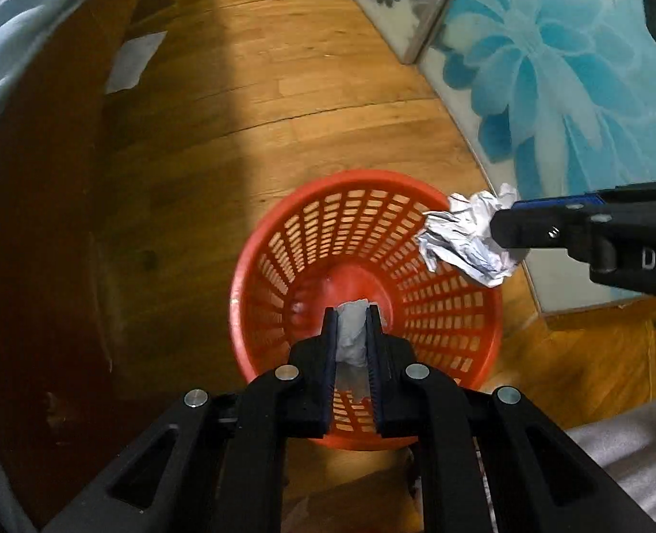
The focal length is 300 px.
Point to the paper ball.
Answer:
(460, 237)

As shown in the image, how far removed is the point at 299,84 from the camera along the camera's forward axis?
1.957 ft

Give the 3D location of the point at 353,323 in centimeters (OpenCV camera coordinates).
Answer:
(1.0, 2.3, 11.6)

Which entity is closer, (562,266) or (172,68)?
(562,266)

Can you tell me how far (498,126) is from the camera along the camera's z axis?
496mm

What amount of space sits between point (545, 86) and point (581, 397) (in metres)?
0.780

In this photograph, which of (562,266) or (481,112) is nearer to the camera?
(562,266)

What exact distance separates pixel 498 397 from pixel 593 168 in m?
0.503

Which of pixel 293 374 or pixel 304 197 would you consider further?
pixel 304 197

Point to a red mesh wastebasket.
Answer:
(273, 246)

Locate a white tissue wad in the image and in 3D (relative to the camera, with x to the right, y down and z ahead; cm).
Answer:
(352, 337), at (0.9, 2.8, 11.3)

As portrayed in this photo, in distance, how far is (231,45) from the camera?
606 millimetres

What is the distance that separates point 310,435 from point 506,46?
653 millimetres

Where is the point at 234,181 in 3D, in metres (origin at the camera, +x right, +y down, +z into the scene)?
(-0.183, -0.160, 0.532)

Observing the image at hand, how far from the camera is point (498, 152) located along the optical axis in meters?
0.529

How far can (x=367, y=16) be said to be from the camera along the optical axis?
2.259 ft

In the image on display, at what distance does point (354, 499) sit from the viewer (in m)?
0.435

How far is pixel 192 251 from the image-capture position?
49.8 centimetres

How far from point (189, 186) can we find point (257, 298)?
356 mm

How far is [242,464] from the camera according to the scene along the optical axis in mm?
50
